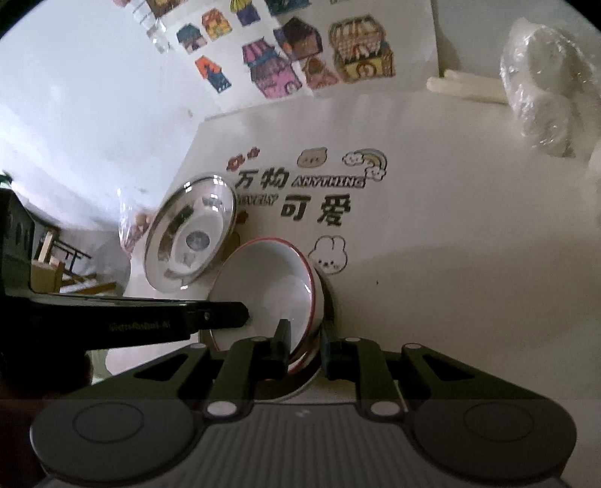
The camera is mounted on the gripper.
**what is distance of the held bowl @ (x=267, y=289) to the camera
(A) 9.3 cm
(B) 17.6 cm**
(B) 17.6 cm

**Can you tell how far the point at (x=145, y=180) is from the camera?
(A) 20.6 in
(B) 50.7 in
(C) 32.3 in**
(C) 32.3 in

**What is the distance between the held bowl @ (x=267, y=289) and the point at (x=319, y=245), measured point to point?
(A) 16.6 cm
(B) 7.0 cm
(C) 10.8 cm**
(C) 10.8 cm

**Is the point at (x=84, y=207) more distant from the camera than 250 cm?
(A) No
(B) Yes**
(A) No

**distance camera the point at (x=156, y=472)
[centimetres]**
3.2 cm.

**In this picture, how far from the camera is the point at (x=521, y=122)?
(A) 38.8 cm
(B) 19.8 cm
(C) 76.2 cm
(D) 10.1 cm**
(B) 19.8 cm

